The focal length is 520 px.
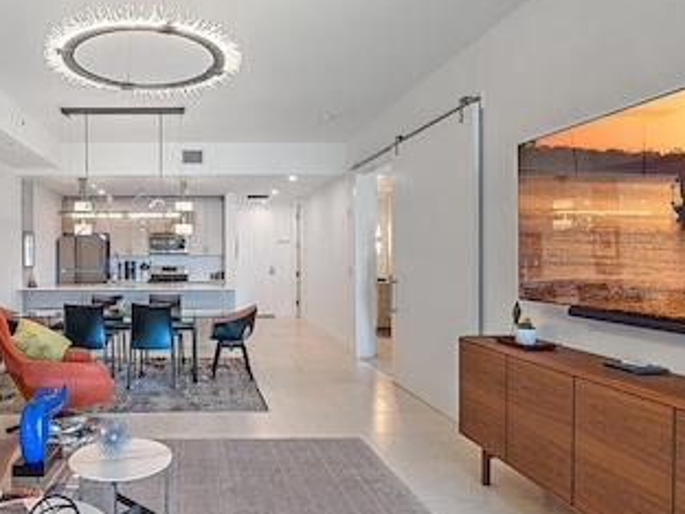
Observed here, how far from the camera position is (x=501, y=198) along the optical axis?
13.7 feet

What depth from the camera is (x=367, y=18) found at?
12.9ft

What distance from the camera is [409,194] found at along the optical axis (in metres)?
5.63

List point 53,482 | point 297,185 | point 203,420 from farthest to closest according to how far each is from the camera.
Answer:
point 297,185 > point 203,420 > point 53,482

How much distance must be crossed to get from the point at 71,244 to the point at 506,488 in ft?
26.0

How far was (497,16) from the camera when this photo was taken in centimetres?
411

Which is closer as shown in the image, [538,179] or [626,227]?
[626,227]

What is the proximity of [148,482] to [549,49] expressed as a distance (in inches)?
145

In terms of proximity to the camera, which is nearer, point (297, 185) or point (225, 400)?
point (225, 400)

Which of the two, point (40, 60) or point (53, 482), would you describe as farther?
point (40, 60)

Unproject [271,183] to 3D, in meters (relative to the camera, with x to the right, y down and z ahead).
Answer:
(-1.27, -1.21, 8.65)

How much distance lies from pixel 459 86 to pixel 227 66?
2.36 meters

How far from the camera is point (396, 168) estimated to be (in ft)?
19.6

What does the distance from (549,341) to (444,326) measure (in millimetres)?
1290

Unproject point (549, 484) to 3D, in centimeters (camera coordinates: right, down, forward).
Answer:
(93, 111, 291)

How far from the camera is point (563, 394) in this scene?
285 cm

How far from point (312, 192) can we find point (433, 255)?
4941 millimetres

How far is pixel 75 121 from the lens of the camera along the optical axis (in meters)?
5.83

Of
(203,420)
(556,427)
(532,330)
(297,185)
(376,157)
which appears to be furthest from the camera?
(297,185)

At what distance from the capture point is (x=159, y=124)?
6.21m

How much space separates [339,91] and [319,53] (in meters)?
1.08

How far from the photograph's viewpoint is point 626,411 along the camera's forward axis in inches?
98.5

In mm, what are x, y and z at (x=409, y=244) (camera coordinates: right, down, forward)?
(568, -118, 5641)
